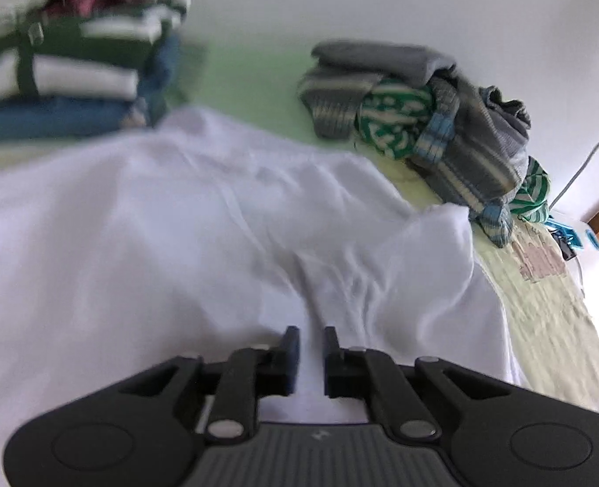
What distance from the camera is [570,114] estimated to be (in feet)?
1.695

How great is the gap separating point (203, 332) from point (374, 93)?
281 millimetres

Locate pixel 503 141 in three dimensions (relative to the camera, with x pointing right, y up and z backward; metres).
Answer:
(0.237, 0.124, -0.317)

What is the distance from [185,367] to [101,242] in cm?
11.7

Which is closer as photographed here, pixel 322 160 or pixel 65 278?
pixel 65 278

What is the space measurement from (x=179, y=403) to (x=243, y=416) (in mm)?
18

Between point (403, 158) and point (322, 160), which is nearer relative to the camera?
point (322, 160)

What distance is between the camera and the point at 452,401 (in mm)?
66

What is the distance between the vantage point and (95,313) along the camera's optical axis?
0.477 feet

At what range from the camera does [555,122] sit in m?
0.536

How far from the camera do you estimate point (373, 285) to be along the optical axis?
190 mm

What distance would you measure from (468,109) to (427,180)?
9.3 centimetres

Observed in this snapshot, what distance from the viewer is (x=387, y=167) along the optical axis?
1.051ft

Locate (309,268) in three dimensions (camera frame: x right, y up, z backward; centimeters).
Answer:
(0.6, -1.5, -19.6)

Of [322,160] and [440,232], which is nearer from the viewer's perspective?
[440,232]

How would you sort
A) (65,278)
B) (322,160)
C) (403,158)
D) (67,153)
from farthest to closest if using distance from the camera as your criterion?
(403,158) → (322,160) → (67,153) → (65,278)

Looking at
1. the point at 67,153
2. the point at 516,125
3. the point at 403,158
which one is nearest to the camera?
the point at 67,153

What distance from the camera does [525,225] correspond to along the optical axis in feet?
1.142

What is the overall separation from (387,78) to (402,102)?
0.104 feet

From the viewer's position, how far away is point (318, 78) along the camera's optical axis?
339mm

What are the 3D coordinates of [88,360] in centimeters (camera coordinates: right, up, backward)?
(-10.6, -5.6, -12.9)

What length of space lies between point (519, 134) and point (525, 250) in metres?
0.167

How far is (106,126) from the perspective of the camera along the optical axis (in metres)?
0.218
